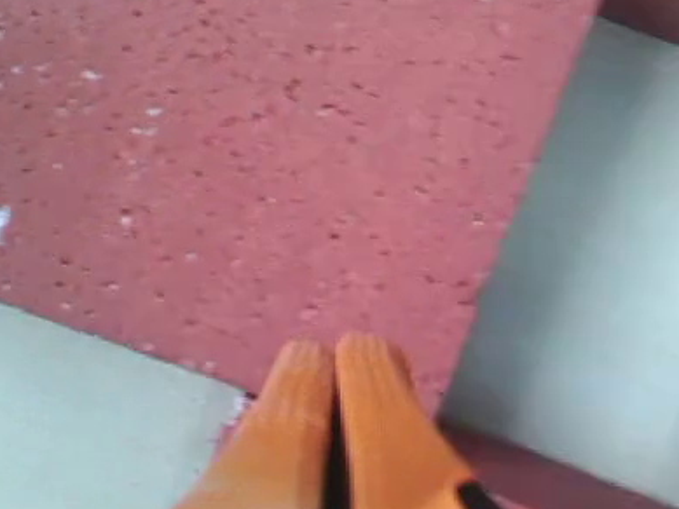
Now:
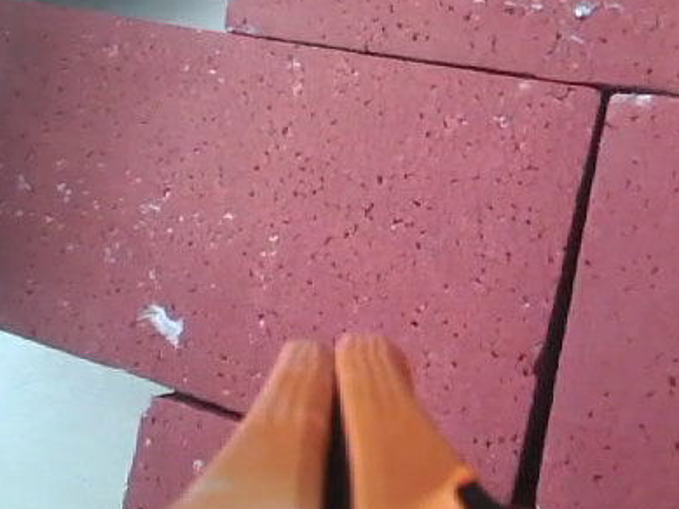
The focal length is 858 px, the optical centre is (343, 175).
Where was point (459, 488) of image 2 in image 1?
on the gripper
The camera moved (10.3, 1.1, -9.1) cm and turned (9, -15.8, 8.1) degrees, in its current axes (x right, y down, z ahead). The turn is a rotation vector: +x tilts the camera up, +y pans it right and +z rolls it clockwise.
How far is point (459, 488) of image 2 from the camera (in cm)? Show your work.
In image 1: it moves with the camera, so can't triangulate
Depth by eye ≈ 8.0 cm
